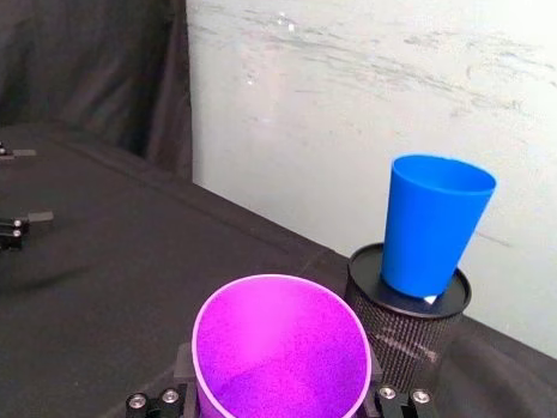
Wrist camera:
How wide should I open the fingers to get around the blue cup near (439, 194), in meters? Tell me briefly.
Measured across, the blue cup near (439, 194) comes to 0.052 meters.

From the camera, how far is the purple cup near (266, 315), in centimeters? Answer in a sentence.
Relative to the camera, the purple cup near (266, 315) sits at a depth of 16.6 centimeters.

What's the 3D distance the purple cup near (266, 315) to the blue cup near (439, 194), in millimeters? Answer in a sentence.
The distance separating the purple cup near (266, 315) and the blue cup near (439, 194) is roughly 156 millimeters.

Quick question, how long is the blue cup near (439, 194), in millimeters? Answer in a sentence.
In the real world, the longest dimension of the blue cup near (439, 194) is about 94 millimeters.

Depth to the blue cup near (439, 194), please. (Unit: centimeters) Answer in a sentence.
The camera is separated from the blue cup near (439, 194) by 27.2 centimeters.

